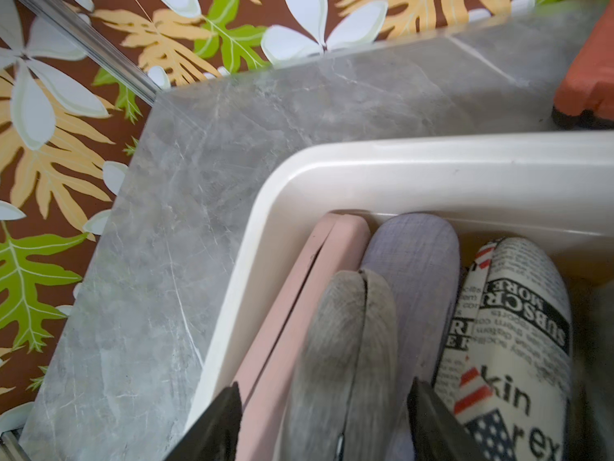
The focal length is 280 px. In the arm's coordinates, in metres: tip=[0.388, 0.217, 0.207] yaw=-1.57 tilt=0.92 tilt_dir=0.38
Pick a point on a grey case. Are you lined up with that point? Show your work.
Grey case: at (342, 340)
Spot straight below the gripper: (322, 401)
Offset right in the picture ≈ 0.009 m
Offset up in the picture ≈ 0.019 m
Picture right, in the arm's axes = (cos(yaw), sin(yaw)) = (cos(-1.57), sin(-1.57)) = (0.001, -1.000)
Picture up, in the arm's axes = (-sin(yaw), cos(yaw)) = (1.000, 0.001)
Move = offset right × picture right + offset up × picture up = 0.009 × (0.001, -1.000) + 0.019 × (1.000, 0.001) = (0.019, -0.009) m
New position = tip + move = (0.388, 0.217) + (0.019, -0.009) = (0.407, 0.208) m
Distance to move = √(0.019² + (-0.009)²) = 0.021 m
Lined up (within 0.02 m)? 0.021 ≥ 0.02, so no
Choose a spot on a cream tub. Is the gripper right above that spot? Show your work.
Cream tub: at (478, 170)
Spot straight below the gripper: (322, 401)
Offset right in the picture ≈ 0.065 m
Offset up in the picture ≈ 0.085 m
Picture right, in the arm's axes = (cos(yaw), sin(yaw)) = (cos(-1.57), sin(-1.57)) = (0.001, -1.000)
Picture up, in the arm's axes = (-sin(yaw), cos(yaw)) = (1.000, 0.001)
Move = offset right × picture right + offset up × picture up = 0.065 × (0.001, -1.000) + 0.085 × (1.000, 0.001) = (0.085, -0.065) m
New position = tip + move = (0.388, 0.217) + (0.085, -0.065) = (0.473, 0.152) m
Distance to move = √(0.085² + (-0.065)²) = 0.107 m
Lined up (within 0.02 m)? 0.107 ≥ 0.02, so no
